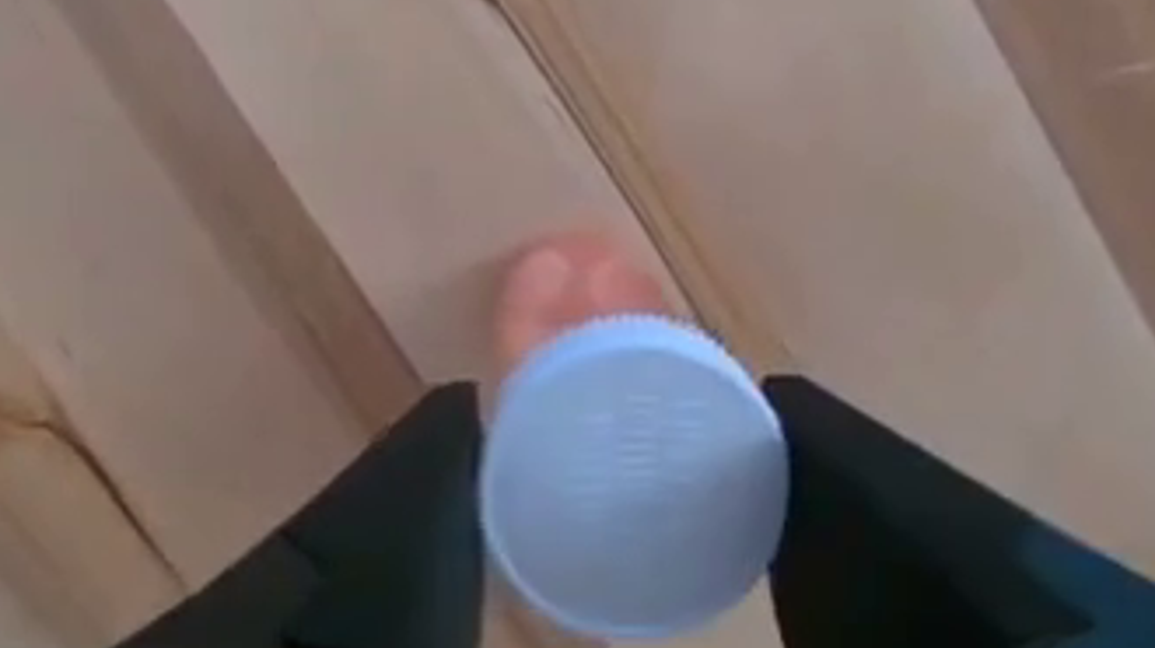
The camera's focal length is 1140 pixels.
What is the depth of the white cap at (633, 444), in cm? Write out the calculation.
Physical size ≈ 2.6 cm
Opposite edges: (633, 316), (633, 635)
Apparent size = 635 − 316 = 319 px
Depth = focal length × physical size ÷ apparent size = 1140 × 2.6 ÷ 319 = 9.3 cm
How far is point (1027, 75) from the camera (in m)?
0.143
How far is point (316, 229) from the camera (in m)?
0.148
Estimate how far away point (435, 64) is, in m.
0.143
